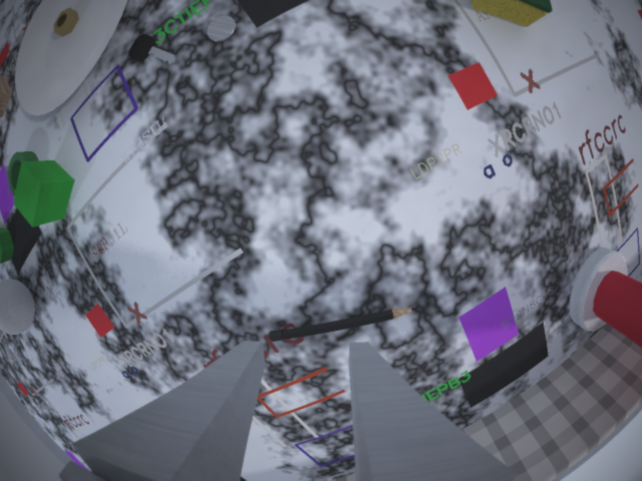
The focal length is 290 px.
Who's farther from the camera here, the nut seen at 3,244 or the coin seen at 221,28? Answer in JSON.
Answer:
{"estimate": "nut"}
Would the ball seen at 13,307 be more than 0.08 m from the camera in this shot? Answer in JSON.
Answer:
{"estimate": true}
